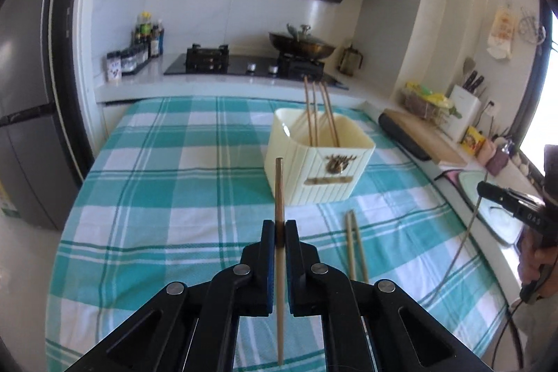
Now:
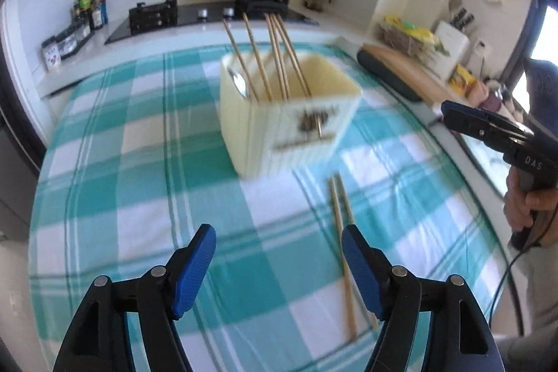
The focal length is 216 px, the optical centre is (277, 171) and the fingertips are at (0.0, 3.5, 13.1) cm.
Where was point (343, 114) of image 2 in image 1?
[360, 163]
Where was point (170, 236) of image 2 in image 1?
[217, 234]
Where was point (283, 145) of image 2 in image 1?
[314, 180]
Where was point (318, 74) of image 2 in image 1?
[345, 131]
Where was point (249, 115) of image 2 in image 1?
[295, 150]
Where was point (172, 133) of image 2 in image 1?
[224, 161]
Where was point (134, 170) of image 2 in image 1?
[191, 182]
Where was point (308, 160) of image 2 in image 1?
[330, 196]
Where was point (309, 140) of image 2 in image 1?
[333, 179]
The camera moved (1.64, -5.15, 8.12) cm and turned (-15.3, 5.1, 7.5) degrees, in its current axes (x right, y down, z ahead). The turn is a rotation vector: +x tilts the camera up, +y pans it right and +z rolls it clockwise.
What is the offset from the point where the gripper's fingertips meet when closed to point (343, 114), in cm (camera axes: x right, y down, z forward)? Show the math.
In image 1: (360, 163)
Lens distortion: too large to triangulate
Depth: about 25.0 cm
Right of the camera: about 8.2 cm
Down from the camera: about -7.0 cm
From the fingertips = (right, down, depth) - fingertips = (8.2, -7.0, 25.0) - (0.0, 3.5, 13.1) = (8.2, -10.5, 11.9) cm
Would the fingertips close on that exact spot? no
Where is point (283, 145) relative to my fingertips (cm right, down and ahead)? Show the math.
In image 1: (314, 180)
Lens distortion: small
Corrected for the turn = (314, 180) rotated by (15.3, -5.1, -7.5) degrees = (292, 118)
Shift in y = 118 - 145 = -27 px
Pixels from centre = 118 - 171 = -53 px
Depth = (focal length * move down - pixels from centre * move ahead) / shift = (216 * (-5.15) - (-53) * 8.12) / (-27) = (-1112.4 - (-430.36)) / (-27) = -682.04 / (-27) = 25.3 cm
Right of the camera = (x - centre x) * depth / focal length = (283 - 277) * 25.3 / 216 = 0.7 cm
Down from the camera = (y - centre y) * depth / focal length = (145 - 171) * 25.3 / 216 = -3.0 cm
From the fingertips = (right, down, depth) - fingertips = (0.7, -3.0, 25.3) - (0.0, 3.5, 13.1) = (0.7, -6.5, 12.2) cm
Would the fingertips close on that exact spot? no
